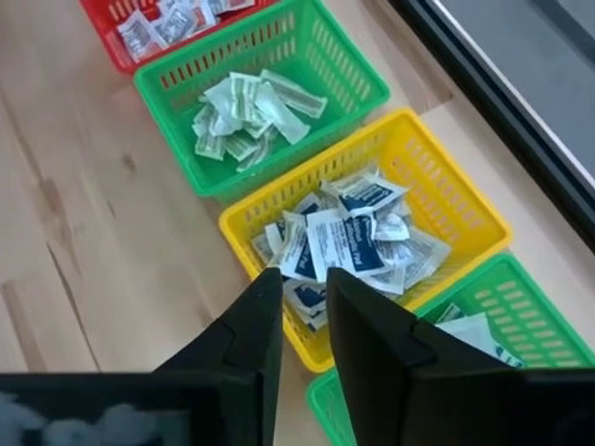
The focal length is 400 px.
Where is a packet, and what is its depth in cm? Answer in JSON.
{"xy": [343, 249], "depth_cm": 25.5}
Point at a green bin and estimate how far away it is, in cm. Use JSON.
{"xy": [291, 41], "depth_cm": 33.7}
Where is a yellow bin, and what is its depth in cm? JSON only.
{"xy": [393, 143], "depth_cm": 29.4}
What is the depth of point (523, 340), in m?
0.264
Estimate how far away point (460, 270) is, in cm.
24.2
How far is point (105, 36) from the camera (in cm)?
30.3
